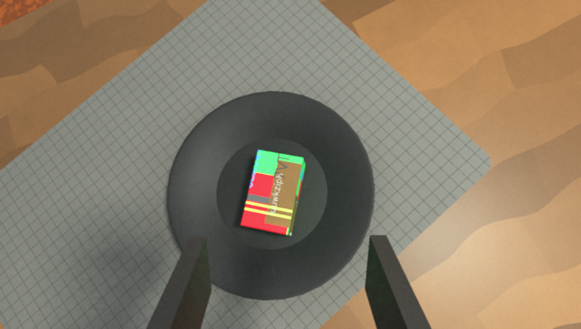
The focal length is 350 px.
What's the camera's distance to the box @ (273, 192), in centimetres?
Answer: 26.7 cm, roughly.
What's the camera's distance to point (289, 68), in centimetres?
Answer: 32.4 cm, roughly.
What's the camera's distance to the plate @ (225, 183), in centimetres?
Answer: 30.2 cm, roughly.
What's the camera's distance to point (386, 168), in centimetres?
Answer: 29.4 cm, roughly.
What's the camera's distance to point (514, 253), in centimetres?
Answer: 26.9 cm, roughly.
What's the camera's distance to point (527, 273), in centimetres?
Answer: 26.5 cm, roughly.
